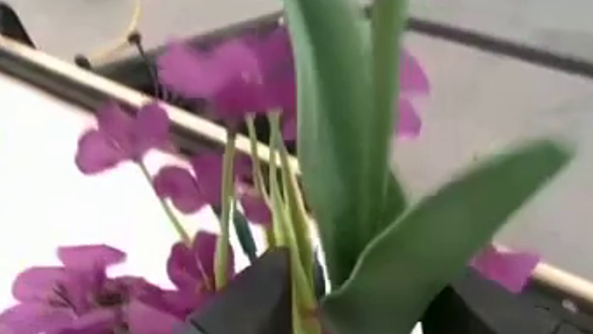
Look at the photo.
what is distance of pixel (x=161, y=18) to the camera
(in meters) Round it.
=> 2.2
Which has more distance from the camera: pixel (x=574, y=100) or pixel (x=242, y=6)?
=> pixel (x=242, y=6)
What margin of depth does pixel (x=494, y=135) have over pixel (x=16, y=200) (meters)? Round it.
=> 1.1
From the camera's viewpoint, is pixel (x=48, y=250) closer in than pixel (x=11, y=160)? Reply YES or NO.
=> YES
